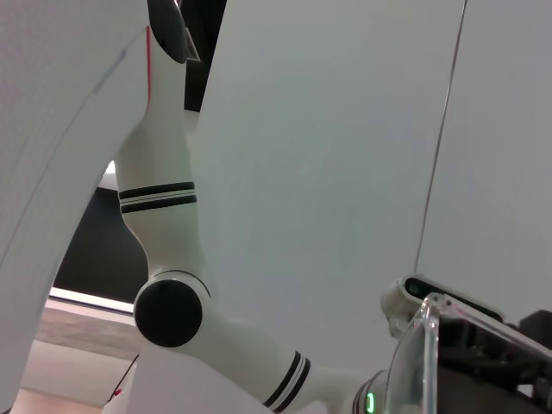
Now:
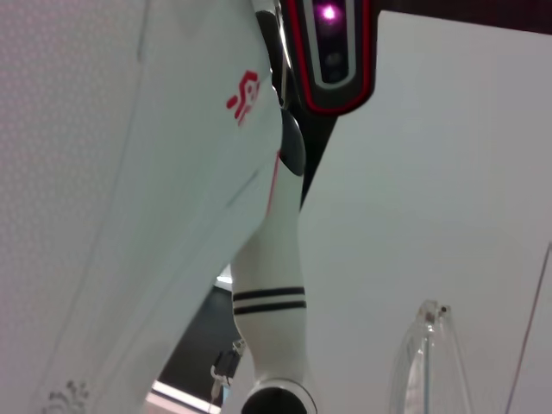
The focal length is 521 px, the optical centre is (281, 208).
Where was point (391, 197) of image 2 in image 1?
[291, 77]
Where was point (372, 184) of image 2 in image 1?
[271, 65]
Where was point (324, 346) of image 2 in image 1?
[243, 232]
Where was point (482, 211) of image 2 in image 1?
[380, 80]
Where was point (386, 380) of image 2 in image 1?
[304, 253]
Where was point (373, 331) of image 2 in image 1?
[287, 211]
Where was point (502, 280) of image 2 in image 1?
[402, 145]
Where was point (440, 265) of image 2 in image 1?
[344, 139]
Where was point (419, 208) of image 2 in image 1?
[320, 84]
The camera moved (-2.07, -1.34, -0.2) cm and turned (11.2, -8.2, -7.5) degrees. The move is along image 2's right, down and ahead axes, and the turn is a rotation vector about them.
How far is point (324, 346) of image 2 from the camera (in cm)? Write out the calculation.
Match in image 1: (243, 232)
Lens distortion: small
Without the rotation = (243, 232) rotated by (-11.2, 8.2, 7.5) degrees = (308, 336)
Shift in x = 308 − 324 = -16 px
Pixels from centre = 308 − 281 = 27 px
Depth = (focal length × move right − pixels from centre × move ahead) ÷ shift = (521 × (-2.07) − 27 × (-0.2)) ÷ (-16) = (-1078.47 − (-5.4)) ÷ (-16) = -1073.07 ÷ (-16) = 67.1 cm
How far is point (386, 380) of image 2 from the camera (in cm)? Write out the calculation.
Match in image 1: (304, 253)
Lens distortion: small
Without the rotation = (304, 253) rotated by (-11.2, 8.2, 7.5) degrees = (369, 368)
Shift in x = 369 − 386 = -17 px
Pixels from centre = 369 − 281 = 88 px
Depth = (focal length × move right − pixels from centre × move ahead) ÷ shift = (521 × (-2.07) − 88 × (-0.2)) ÷ (-17) = (-1078.47 − (-17.6)) ÷ (-17) = -1060.87 ÷ (-17) = 62.4 cm
